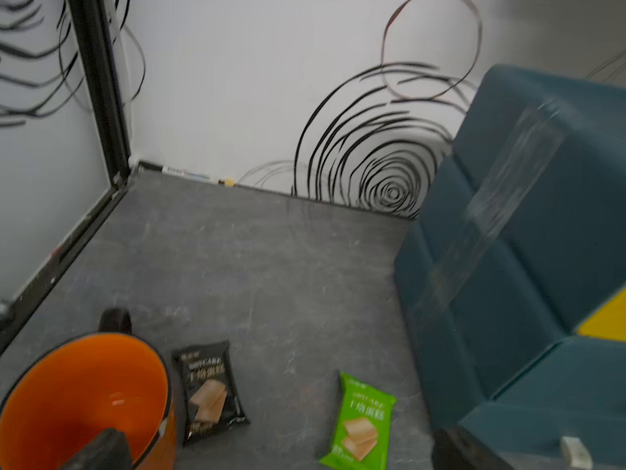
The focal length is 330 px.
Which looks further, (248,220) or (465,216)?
(248,220)

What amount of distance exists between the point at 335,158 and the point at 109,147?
342 millimetres

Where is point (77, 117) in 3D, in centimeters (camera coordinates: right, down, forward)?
(-30.5, -14.2, 40.4)

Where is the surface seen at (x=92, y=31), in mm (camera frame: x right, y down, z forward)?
(-273, -234, 393)

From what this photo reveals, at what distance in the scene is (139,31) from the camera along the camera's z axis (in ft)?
1.407

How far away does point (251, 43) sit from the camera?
43.9 centimetres

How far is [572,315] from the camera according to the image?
0.186 m

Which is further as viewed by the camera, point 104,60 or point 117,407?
point 104,60

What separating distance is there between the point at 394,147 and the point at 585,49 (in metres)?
0.237

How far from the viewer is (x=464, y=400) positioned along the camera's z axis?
25.2 cm

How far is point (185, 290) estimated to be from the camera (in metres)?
0.336

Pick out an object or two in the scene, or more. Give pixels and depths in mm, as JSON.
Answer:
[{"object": "black packet", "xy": [209, 390], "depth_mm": 253}, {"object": "orange mug", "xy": [83, 404], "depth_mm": 208}]

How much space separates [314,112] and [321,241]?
17.9cm

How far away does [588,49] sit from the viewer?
0.451 meters

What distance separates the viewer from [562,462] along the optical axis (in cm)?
29.0

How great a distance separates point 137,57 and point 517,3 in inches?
18.83

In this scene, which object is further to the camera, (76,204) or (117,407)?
(76,204)

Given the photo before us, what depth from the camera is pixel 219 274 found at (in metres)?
0.362
